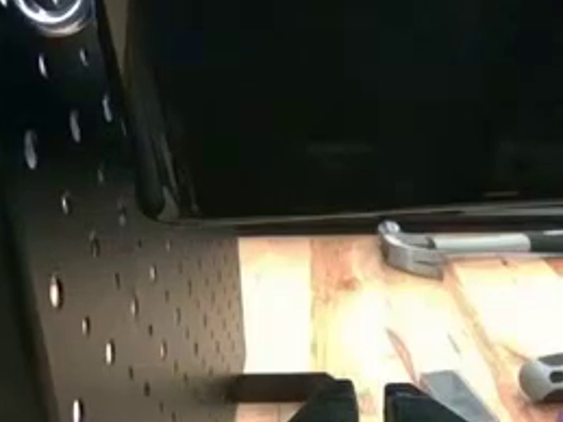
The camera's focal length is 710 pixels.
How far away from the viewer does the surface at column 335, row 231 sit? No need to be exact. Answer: Roughly 77cm
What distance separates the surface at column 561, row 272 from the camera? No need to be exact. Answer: Roughly 63cm
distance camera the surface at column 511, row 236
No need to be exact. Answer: Roughly 69cm
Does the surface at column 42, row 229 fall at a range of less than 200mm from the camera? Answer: Yes
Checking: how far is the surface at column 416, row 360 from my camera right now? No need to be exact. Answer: Roughly 48cm
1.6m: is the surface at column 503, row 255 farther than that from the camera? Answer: No
